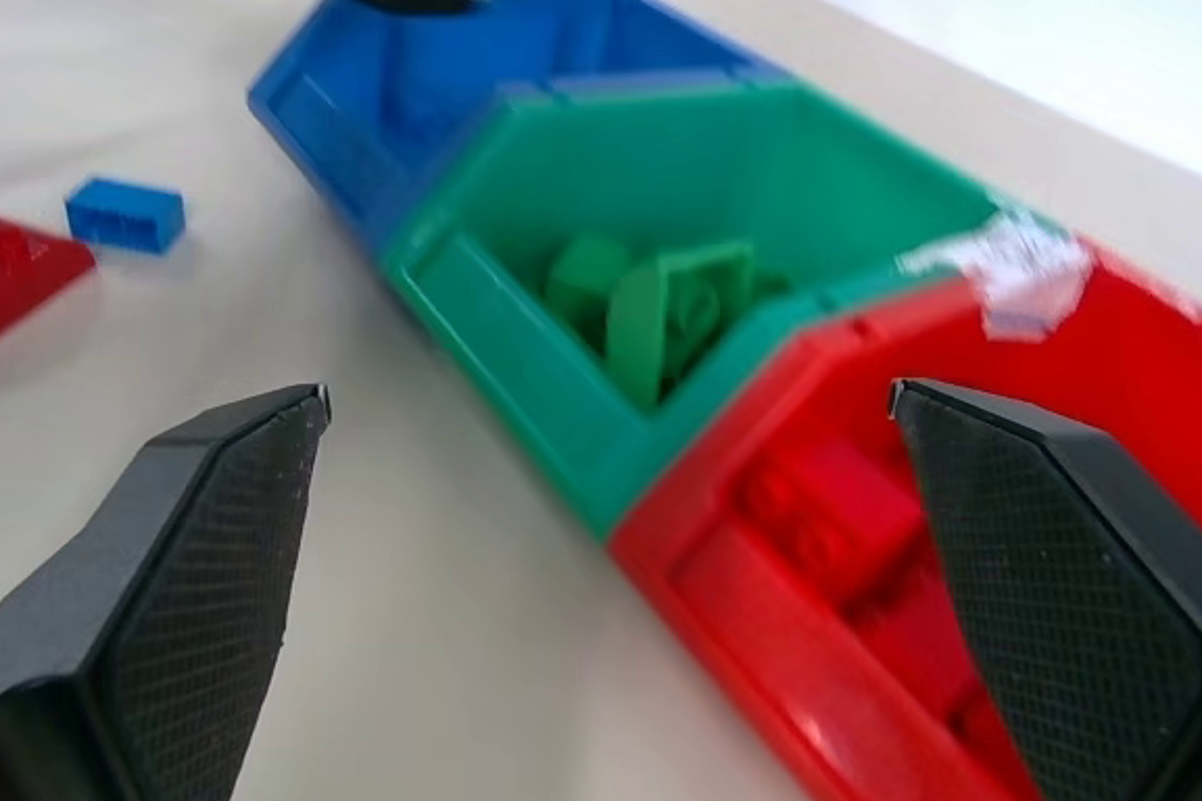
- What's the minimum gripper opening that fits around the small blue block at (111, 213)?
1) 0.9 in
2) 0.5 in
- 1)
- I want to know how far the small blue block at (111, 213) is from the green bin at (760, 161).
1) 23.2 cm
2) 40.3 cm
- 1)
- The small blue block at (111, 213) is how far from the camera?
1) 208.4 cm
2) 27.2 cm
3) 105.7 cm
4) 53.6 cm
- 2)
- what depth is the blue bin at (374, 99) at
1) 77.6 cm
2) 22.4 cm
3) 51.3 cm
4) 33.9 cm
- 4)
